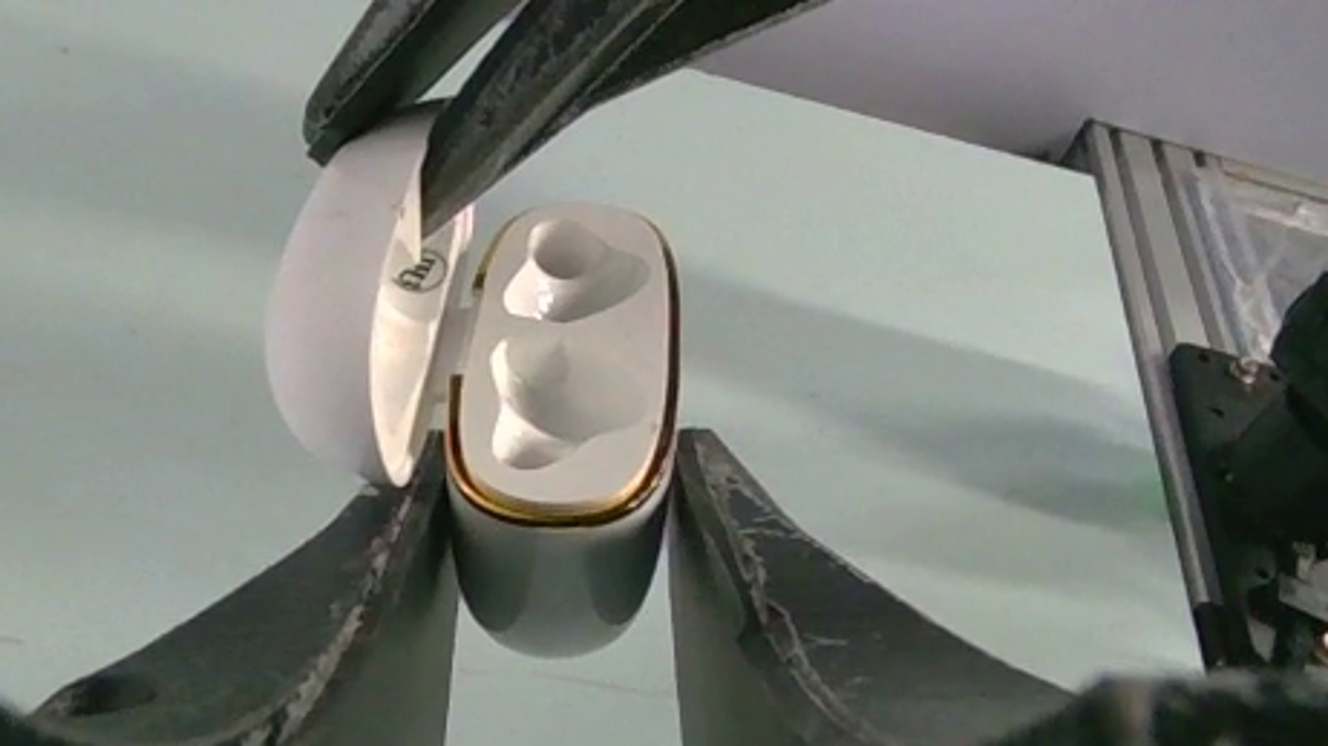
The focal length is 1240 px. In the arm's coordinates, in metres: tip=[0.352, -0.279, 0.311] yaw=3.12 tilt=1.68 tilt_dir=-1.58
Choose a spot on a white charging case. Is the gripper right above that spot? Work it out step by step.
White charging case: pixel (519, 361)
Going straight down, the gripper lands at: (562, 456)
Error right in the image ≈ -0.008 m
Error up in the image ≈ -0.004 m
Image right, in the arm's axes = (cos(yaw), sin(yaw)) = (cos(3.12), sin(3.12)) = (-1.000, 0.022)
Image up, in the arm's axes = (-sin(yaw), cos(yaw)) = (-0.022, -1.000)
Move = error right × image right + error up × image up = -0.008 × (-1.000, 0.022) + (-0.004) × (-0.022, -1.000) = (0.008, 0.004) m
Goal = tip + move = (0.352, -0.279) + (0.008, 0.004) = (0.360, -0.275) m
Distance to move = √(0.008² + 0.004²) = 0.009 m
Lined up (within 0.02 m)? 0.009 < 0.02, so yes
